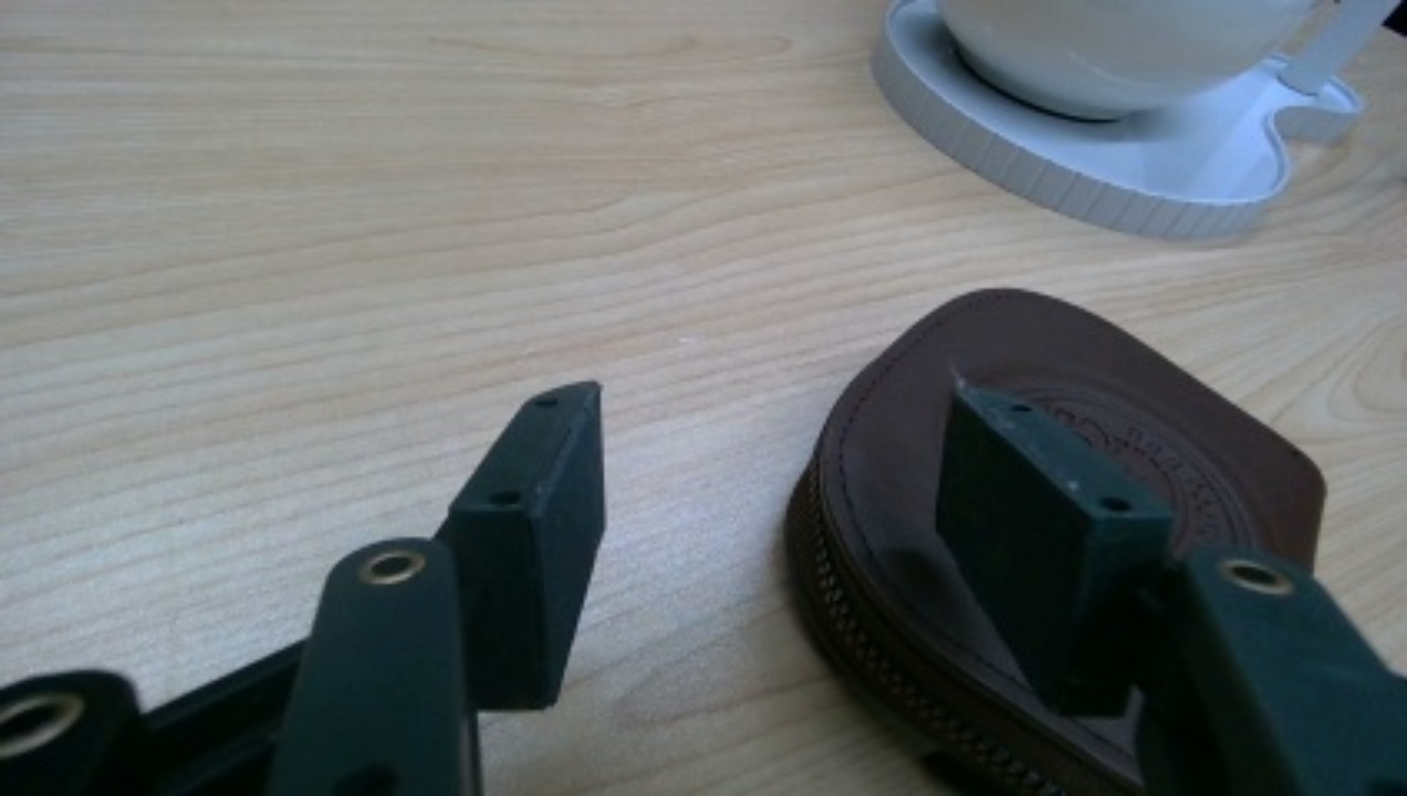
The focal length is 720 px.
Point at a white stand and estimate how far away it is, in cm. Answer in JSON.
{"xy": [1176, 174], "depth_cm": 25.8}
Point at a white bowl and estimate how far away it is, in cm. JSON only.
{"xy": [1100, 58], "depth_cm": 23.5}
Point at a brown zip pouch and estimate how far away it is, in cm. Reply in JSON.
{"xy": [897, 618], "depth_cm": 10.8}
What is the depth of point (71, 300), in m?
0.15
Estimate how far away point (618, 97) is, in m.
0.24
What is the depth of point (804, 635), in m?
0.13
